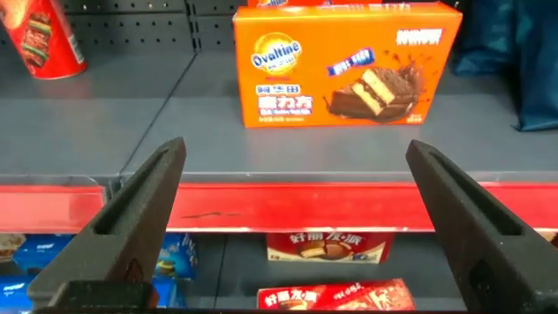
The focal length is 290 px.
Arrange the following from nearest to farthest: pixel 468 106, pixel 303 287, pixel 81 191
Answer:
1. pixel 81 191
2. pixel 468 106
3. pixel 303 287

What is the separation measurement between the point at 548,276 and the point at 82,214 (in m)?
0.284

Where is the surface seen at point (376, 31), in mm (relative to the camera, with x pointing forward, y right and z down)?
(229, 78, -101)

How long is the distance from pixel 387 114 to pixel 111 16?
17.22 inches

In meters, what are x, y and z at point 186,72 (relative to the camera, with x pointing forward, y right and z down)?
(0.396, -0.128, -0.117)

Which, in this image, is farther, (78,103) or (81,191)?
(78,103)

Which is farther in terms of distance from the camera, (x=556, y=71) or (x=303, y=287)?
(x=303, y=287)

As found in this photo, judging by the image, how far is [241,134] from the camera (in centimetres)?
27.9

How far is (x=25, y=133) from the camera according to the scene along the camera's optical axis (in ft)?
0.910

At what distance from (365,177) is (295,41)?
0.414 ft

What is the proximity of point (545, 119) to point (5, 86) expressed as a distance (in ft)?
1.985

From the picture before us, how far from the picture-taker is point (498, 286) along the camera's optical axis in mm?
70

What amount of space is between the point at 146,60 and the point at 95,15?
0.355 ft

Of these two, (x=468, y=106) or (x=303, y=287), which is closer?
(x=468, y=106)

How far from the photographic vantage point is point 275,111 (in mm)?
278

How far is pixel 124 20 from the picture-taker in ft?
1.461

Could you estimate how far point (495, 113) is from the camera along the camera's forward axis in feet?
1.007

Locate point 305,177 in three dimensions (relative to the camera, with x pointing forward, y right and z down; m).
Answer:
(0.237, 0.022, 0.017)

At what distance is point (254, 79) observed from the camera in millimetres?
257

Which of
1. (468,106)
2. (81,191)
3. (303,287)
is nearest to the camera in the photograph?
(81,191)

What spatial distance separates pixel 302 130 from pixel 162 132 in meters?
0.137

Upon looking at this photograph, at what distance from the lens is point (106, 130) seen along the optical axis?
0.282m

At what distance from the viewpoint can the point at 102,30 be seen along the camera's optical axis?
1.488ft
